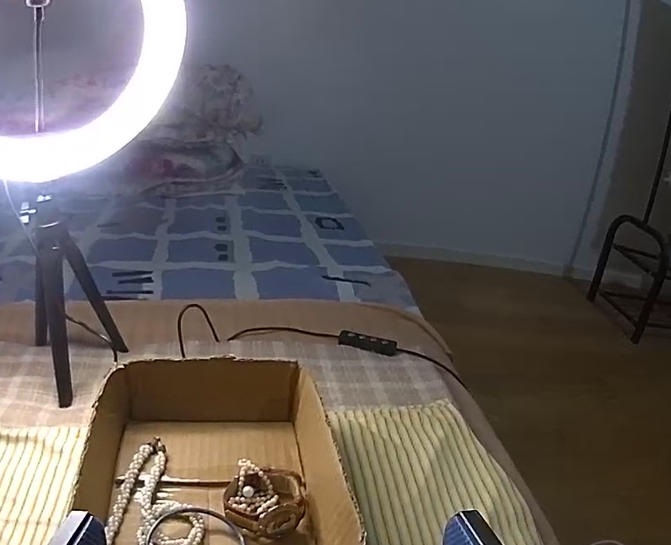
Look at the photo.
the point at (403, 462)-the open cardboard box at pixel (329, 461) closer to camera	open cardboard box at pixel (329, 461)
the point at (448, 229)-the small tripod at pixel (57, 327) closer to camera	small tripod at pixel (57, 327)
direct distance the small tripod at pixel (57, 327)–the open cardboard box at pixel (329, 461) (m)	0.296
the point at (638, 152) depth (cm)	190.4
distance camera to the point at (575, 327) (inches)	63.6
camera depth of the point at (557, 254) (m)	2.061
